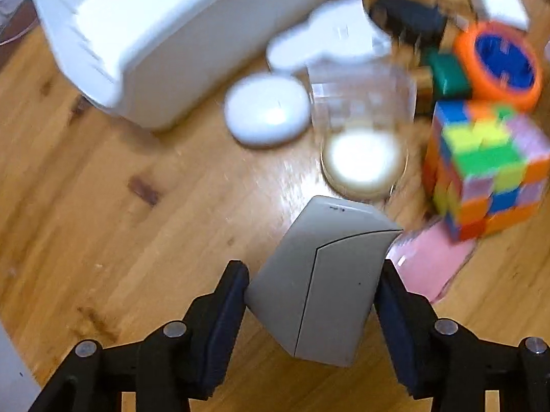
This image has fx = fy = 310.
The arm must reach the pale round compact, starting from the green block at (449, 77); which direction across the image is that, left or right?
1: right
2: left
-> 2
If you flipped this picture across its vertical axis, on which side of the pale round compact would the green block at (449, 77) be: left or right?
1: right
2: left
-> 2
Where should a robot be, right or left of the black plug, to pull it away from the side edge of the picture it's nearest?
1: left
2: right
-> 1
